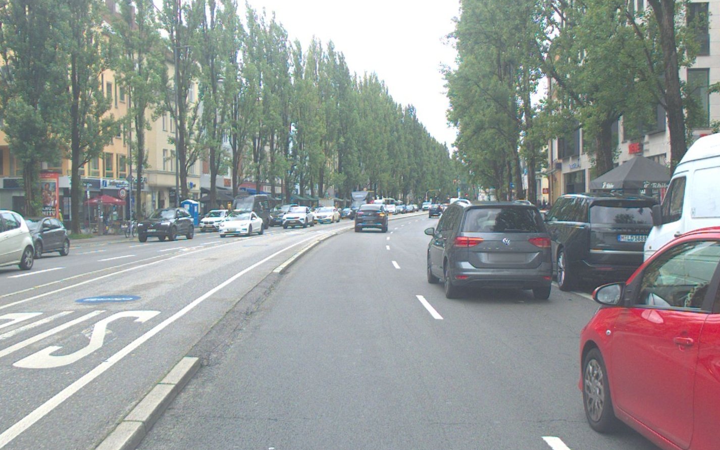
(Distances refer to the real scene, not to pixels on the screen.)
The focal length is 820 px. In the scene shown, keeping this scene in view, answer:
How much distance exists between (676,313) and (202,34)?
70102mm

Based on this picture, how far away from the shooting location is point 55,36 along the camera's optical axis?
4426 cm

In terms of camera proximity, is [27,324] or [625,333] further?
[27,324]

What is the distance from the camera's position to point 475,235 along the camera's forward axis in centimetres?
1322

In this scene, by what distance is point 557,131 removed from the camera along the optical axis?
3389 cm

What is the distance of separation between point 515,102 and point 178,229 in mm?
21666

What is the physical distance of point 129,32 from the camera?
5828 cm

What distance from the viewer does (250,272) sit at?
1752 centimetres

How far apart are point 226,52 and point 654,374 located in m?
76.2

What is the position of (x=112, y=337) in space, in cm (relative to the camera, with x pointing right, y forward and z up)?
(-275, 901, -119)

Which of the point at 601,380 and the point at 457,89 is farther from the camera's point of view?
the point at 457,89

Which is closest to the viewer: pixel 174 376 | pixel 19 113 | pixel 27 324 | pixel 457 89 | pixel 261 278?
pixel 174 376

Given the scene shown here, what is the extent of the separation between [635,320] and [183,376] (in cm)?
370

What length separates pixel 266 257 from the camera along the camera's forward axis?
23.0m

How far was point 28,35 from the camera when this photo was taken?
45.3m

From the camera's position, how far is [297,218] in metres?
63.0

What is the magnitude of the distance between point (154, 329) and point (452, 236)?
18.1 feet

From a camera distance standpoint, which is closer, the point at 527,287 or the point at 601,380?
the point at 601,380

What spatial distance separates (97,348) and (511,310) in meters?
6.58

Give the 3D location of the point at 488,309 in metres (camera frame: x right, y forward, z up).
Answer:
(1.98, 12.71, -1.24)

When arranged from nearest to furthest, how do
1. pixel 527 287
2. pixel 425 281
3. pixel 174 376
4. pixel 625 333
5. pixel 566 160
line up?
pixel 625 333, pixel 174 376, pixel 527 287, pixel 425 281, pixel 566 160

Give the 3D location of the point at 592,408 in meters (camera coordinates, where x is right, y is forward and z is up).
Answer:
(1.79, 6.40, -1.35)

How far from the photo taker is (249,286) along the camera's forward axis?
14.5 m
